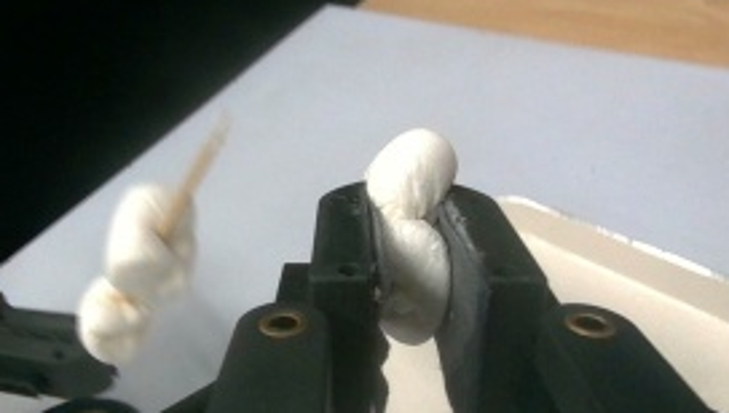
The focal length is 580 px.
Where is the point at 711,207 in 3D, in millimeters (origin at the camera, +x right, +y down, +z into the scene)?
(155, 1, 265)

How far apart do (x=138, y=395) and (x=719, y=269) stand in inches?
11.46

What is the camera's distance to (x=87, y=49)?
0.933 m

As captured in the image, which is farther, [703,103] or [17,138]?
[17,138]

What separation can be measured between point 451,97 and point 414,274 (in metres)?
0.315

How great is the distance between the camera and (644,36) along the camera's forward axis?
1.290ft

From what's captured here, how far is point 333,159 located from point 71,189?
0.748 metres

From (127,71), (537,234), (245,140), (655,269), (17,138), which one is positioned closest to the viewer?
(655,269)

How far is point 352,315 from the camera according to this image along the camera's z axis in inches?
3.05

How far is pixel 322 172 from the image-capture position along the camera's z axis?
39.1cm

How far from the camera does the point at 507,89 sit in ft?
1.242

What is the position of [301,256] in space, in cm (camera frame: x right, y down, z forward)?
(-3.8, 2.9, 34.5)

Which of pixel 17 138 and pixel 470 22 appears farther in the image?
pixel 17 138

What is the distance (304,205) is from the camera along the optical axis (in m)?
0.376

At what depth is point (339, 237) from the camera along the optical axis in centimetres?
9.0

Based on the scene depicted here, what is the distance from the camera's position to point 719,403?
207 mm

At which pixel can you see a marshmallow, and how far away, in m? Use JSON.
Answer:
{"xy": [414, 234], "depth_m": 0.098}

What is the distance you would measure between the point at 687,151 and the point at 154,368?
0.999ft
